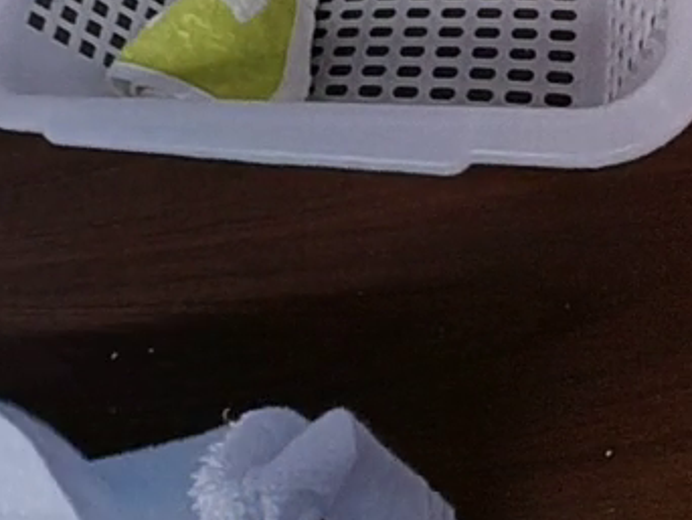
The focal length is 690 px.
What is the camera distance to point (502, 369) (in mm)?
245

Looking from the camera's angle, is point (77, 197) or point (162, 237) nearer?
point (162, 237)

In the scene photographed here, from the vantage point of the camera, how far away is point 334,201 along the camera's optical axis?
284 millimetres

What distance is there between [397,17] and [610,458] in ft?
0.65

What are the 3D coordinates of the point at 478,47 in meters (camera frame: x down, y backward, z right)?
(-0.086, -0.269, 0.056)

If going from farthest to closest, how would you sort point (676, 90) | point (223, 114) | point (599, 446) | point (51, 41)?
point (51, 41) → point (599, 446) → point (223, 114) → point (676, 90)

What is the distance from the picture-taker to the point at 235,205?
301 mm

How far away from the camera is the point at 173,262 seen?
30.7cm

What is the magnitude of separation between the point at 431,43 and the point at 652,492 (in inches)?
7.70

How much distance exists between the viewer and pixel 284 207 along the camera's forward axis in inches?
11.52

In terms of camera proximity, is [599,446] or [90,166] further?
[90,166]

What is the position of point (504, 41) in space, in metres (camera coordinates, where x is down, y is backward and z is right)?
(-0.087, -0.265, 0.066)

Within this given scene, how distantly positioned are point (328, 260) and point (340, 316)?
0.079 feet

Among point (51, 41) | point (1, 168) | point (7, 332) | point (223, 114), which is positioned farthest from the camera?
point (1, 168)

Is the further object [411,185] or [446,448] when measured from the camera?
[411,185]

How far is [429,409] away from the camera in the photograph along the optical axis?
251mm

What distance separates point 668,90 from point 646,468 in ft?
0.45

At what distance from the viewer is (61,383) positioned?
1.034 feet

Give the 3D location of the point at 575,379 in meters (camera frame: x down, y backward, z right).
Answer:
(0.043, -0.235, 0.082)

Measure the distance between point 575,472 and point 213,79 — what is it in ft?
0.65

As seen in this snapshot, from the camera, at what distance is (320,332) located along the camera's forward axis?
0.27 m

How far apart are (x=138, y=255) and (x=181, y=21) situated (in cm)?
11.9

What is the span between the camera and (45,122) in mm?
211
